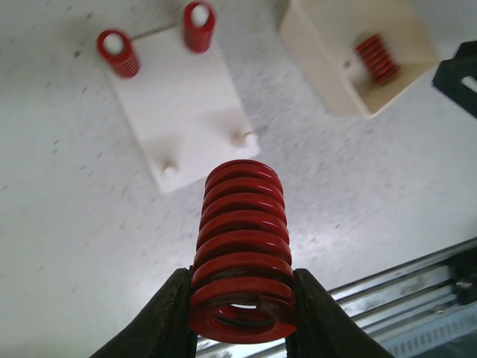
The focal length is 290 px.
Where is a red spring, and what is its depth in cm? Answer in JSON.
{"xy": [242, 261], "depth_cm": 7.7}
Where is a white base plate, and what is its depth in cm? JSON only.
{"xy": [181, 102], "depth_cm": 31.2}
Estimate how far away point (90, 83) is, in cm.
30.6
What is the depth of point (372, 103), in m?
0.34
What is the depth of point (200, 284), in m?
0.08
